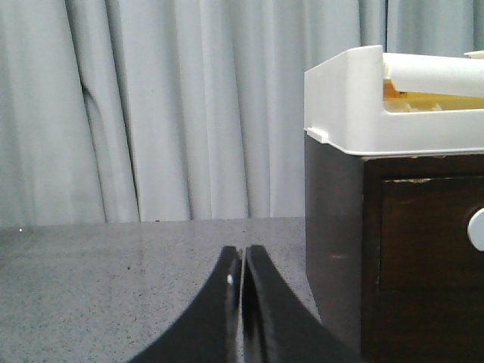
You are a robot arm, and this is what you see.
fingertips to the drawer seen at (x=427, y=252), forward component along the tool axis only, in cm? Return JSON.
=> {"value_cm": 11.7}
so is the drawer seen at (x=427, y=252) left of the tool tip or what
Return JSON.
=> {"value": false}
